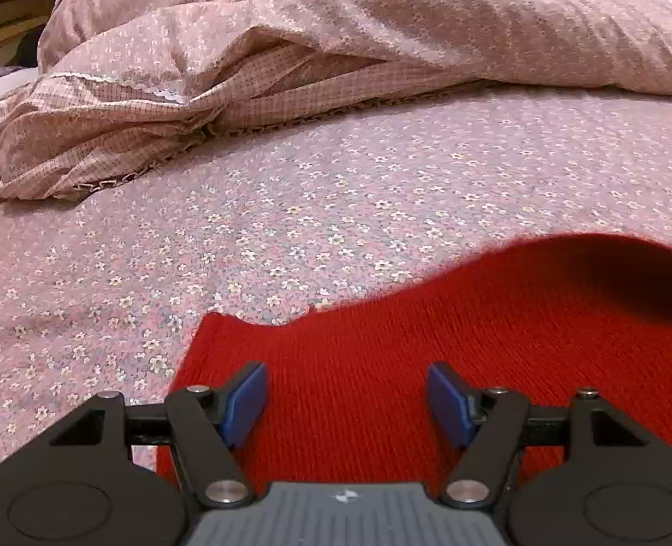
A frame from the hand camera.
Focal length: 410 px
- What's the depth of the spot at pixel (372, 176) in this frame? Reply in plain English.
- Measured from the camera, the spot at pixel (372, 176) is 34.4 cm away.
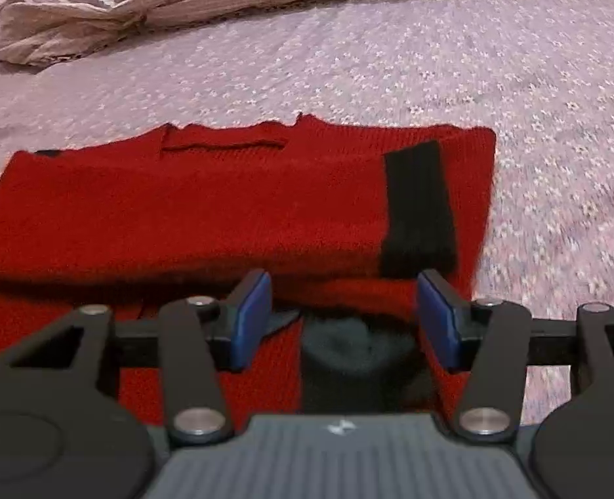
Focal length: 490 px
- What's the depth of the spot at pixel (35, 132) in this frame? Reply in plain English.
- Measured from the camera, the spot at pixel (35, 132) is 52.5 cm away.
